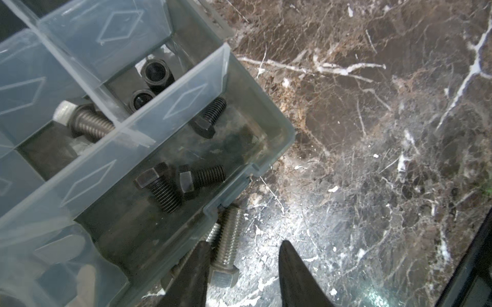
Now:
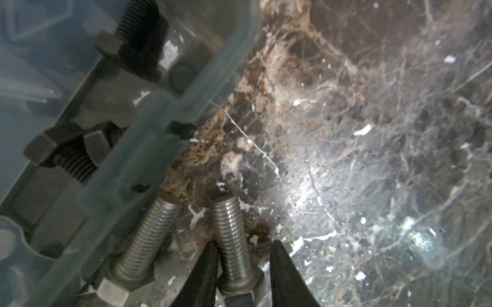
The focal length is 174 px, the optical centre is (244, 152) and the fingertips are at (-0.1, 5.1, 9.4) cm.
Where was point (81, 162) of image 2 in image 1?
[165, 188]
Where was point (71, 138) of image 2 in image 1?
[164, 172]
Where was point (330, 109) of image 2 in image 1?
[315, 174]
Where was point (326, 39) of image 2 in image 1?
[314, 135]
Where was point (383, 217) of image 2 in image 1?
[346, 247]
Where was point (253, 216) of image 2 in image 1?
[265, 240]
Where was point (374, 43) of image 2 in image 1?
[338, 141]
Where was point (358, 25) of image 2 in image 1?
[330, 131]
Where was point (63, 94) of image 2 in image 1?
[156, 143]
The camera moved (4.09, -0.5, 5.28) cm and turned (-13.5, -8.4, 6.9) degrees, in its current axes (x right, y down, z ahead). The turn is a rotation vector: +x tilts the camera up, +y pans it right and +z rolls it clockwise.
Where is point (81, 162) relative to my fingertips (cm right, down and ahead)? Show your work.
In image 1: (165, 188)
Lens distortion: small
With the camera's turn undone = (165, 188) rotated by (13.5, 8.4, -6.9) degrees = (198, 153)
Shift in x = 198 - 81 = 117 px
Pixels from centre = 198 - 244 = -46 px
Depth = (focal length * move right - pixels from centre * move ahead) / shift = (174 * 4.09 - (-46) * 5.28) / 117 = (711.66 - (-242.88)) / 117 = 954.54 / 117 = 8.2 cm
Right of the camera = (x - centre x) * depth / focal length = (81 - 244) * 8.2 / 174 = -7.7 cm
Down from the camera = (y - centre y) * depth / focal length = (162 - 152) * 8.2 / 174 = 0.5 cm
Offset = (right, down, depth) - fingertips = (-7.7, 0.5, 8.2) - (-0.1, 5.1, 9.4) = (-7.6, -4.6, -1.2) cm
Between the fingers? no
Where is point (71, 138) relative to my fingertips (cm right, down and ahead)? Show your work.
In image 1: (164, 172)
Lens distortion: small
With the camera's turn undone = (164, 172) rotated by (13.5, 8.4, -6.9) degrees = (194, 138)
Shift in x = 194 - 71 = 123 px
Pixels from centre = 194 - 244 = -50 px
Depth = (focal length * move right - pixels from centre * move ahead) / shift = (174 * 4.09 - (-50) * 5.28) / 123 = (711.66 - (-264)) / 123 = 975.66 / 123 = 7.9 cm
Right of the camera = (x - centre x) * depth / focal length = (71 - 244) * 7.9 / 174 = -7.9 cm
Down from the camera = (y - centre y) * depth / focal length = (138 - 152) * 7.9 / 174 = -0.6 cm
Offset = (right, down, depth) - fingertips = (-7.9, -0.6, 7.9) - (-0.1, 5.1, 9.4) = (-7.8, -5.7, -1.5) cm
Between the fingers? no
